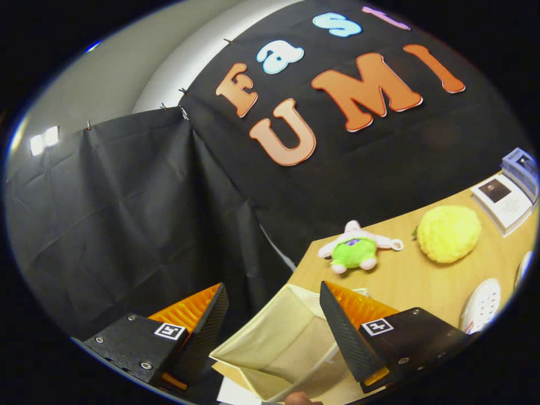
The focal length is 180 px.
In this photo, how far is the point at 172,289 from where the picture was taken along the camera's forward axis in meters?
0.626

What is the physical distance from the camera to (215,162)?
103.4 cm

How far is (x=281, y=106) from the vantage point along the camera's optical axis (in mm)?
710

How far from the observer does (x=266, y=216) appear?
1.014 metres

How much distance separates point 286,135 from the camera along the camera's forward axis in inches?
30.37

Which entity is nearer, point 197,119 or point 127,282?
point 127,282

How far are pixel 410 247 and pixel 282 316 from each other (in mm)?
391

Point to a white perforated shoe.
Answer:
(481,306)

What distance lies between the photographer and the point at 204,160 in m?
1.013

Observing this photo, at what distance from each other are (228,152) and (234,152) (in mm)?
41

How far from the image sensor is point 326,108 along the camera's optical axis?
2.006 ft

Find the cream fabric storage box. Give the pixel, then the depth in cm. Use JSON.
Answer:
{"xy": [281, 340], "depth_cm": 29.6}

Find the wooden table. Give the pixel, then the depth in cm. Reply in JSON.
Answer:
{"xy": [413, 281], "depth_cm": 28.0}

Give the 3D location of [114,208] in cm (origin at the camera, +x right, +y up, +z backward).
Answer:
(-70.2, -2.3, -61.4)

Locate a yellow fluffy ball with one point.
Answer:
[448, 233]

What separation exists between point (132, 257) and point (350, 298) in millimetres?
811

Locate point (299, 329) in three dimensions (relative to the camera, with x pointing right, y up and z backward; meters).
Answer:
(0.068, -0.338, -0.329)

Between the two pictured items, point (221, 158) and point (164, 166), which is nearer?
point (164, 166)

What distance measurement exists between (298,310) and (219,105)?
113.2 cm

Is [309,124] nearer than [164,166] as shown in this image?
Yes

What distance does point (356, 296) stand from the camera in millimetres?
107
